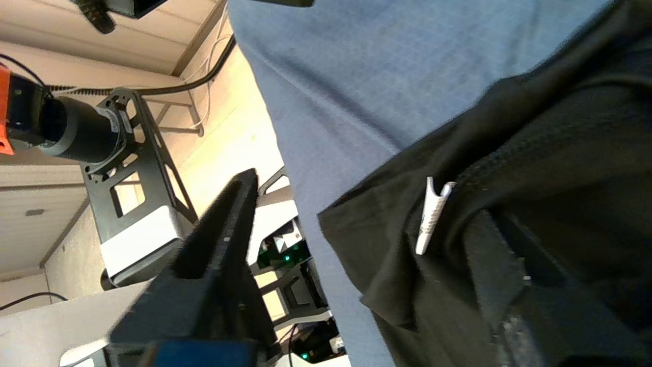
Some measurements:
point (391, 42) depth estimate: 0.239 m
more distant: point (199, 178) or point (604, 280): Point (199, 178)
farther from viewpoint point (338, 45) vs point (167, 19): Point (167, 19)
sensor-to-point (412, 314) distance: 0.222 m
